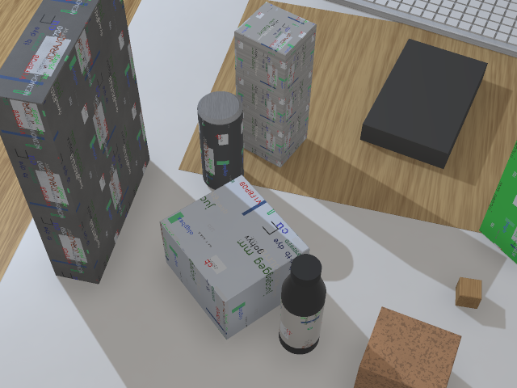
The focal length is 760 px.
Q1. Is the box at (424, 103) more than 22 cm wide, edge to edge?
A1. No.

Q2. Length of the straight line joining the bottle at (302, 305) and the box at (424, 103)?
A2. Approx. 40.1 cm.

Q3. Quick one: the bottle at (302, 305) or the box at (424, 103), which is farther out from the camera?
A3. The box.

